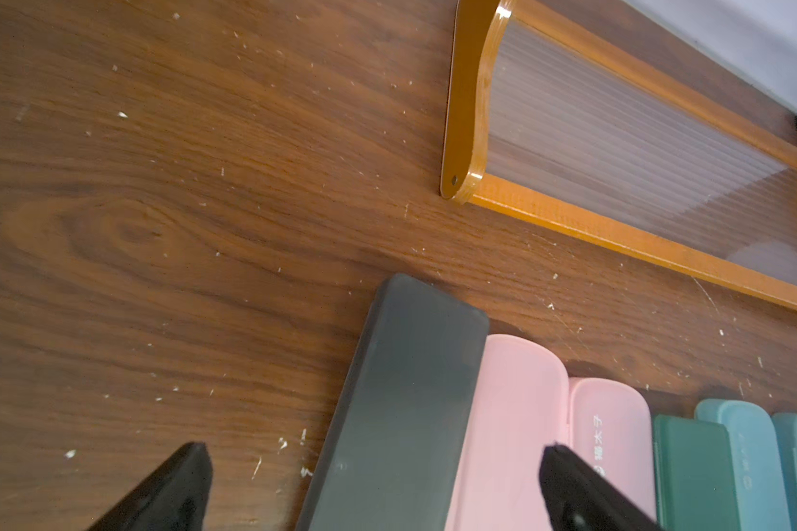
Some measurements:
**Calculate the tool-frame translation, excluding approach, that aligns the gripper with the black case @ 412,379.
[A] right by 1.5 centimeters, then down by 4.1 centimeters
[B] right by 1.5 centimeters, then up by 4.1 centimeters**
A

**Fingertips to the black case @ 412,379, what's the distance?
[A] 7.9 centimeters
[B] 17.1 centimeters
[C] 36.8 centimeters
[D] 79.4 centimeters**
A

